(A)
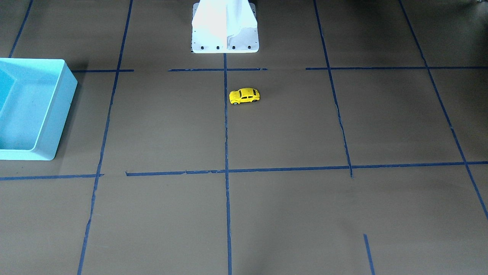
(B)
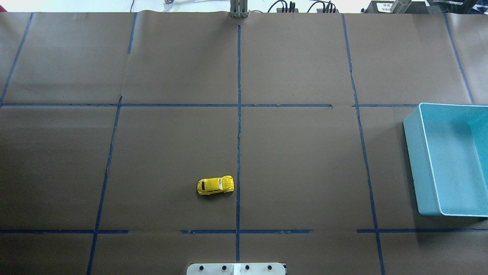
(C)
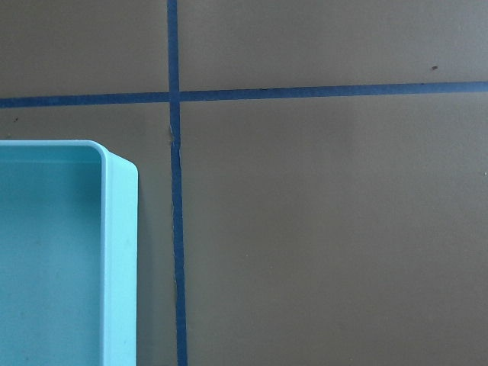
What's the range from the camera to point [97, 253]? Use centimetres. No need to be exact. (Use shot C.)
35 cm
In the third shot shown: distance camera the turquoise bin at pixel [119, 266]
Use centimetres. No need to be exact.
29 cm
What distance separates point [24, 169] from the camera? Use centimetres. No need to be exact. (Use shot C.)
35 cm
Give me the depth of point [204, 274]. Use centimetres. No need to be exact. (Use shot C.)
35 cm
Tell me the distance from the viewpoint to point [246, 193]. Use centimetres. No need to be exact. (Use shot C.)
35 cm
